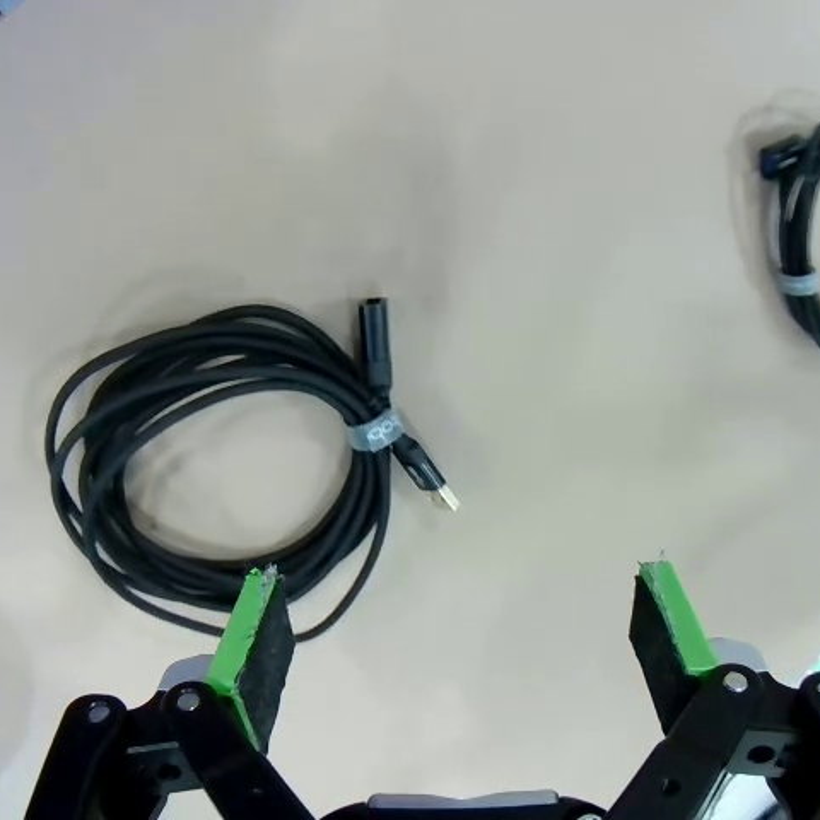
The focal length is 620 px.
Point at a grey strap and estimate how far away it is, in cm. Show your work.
Position in the image: (371, 431)
Endpoints: (350, 445), (399, 422)
Size in pixels = √((399 - 350)² + (445 - 422)²) = 54 px
Physical size ≈ 2.0 cm
Distance from the camera = focal length × physical size / size in pixels = 620 × 2.0 / 54 = 23.0 cm
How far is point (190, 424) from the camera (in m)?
0.217
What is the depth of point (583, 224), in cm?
25.0
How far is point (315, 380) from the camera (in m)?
0.209
